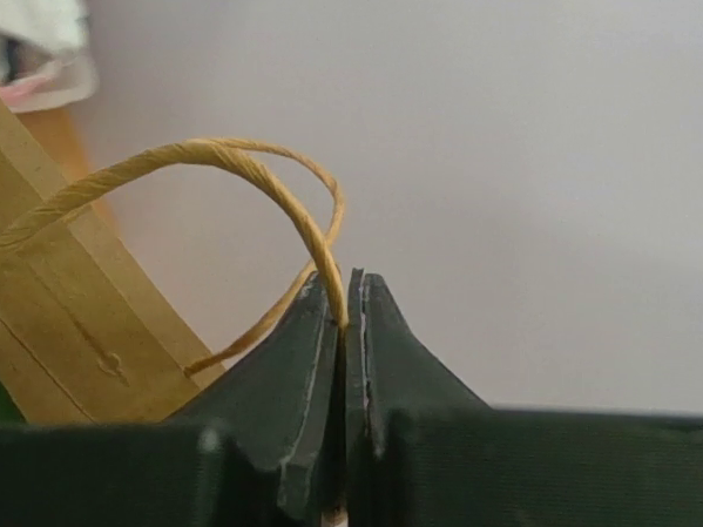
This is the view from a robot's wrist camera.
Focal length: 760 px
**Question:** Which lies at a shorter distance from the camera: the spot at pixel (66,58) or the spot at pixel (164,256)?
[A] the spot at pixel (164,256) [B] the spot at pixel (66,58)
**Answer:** [B]

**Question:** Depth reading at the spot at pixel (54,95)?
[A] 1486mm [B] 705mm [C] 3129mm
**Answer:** [B]

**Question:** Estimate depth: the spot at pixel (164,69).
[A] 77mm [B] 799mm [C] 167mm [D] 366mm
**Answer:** [B]

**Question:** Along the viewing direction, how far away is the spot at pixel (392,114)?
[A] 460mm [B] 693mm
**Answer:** [B]

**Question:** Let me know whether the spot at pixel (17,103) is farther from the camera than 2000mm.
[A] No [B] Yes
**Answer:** [A]

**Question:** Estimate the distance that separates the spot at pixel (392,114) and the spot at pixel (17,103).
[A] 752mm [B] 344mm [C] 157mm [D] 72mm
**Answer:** [B]

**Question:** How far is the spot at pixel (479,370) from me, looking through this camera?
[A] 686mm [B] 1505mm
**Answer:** [A]

